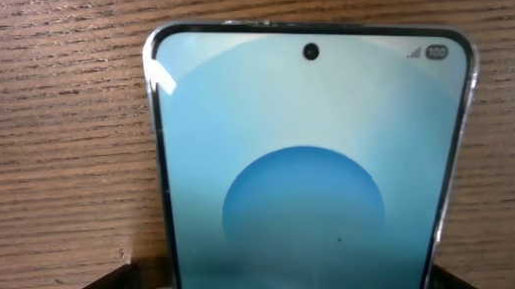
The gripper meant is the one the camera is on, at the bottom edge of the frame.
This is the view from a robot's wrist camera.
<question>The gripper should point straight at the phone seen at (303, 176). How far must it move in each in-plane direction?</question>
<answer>0.6 centimetres to the right, 3.6 centimetres up</answer>
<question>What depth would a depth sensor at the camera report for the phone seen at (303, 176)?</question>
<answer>7.8 centimetres</answer>
